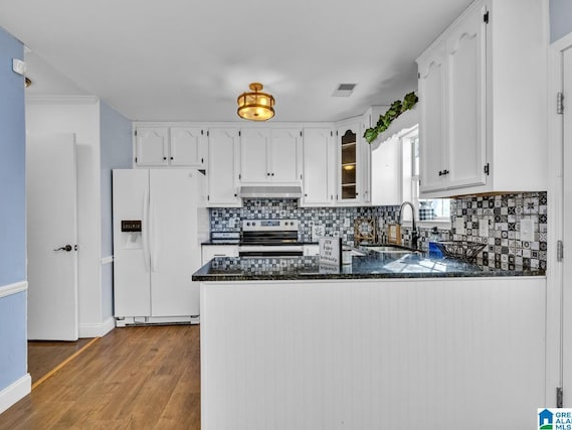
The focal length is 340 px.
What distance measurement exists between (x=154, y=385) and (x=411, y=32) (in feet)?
9.69

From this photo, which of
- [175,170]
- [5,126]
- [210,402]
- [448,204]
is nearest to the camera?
[210,402]

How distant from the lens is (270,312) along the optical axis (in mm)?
1716

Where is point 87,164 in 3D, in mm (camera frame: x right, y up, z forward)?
(-1992, 505, 3327)

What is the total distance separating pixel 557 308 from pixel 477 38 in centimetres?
146

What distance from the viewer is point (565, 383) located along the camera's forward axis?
5.67 ft

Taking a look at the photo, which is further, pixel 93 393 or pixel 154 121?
pixel 154 121

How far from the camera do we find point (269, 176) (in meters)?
4.30

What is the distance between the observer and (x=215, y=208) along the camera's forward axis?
4582 millimetres

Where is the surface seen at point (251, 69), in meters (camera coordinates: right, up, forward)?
(-0.28, 1.17, 2.73)

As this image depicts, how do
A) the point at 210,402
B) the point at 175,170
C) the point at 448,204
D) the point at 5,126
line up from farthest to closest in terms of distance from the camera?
the point at 175,170 > the point at 448,204 > the point at 5,126 > the point at 210,402

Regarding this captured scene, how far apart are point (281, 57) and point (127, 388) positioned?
2620mm

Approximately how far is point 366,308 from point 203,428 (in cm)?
102

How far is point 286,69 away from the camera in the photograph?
2741 mm

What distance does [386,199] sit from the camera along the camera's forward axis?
3807 mm

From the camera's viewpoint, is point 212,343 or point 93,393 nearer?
point 212,343

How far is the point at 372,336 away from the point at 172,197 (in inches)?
104

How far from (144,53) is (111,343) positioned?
2.57 meters

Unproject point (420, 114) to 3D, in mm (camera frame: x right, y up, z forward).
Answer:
(952, 713, 2446)

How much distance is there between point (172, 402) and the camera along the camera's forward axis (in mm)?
2144

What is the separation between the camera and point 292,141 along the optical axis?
4323 mm

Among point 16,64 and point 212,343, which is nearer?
point 212,343

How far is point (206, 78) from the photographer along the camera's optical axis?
2.87m
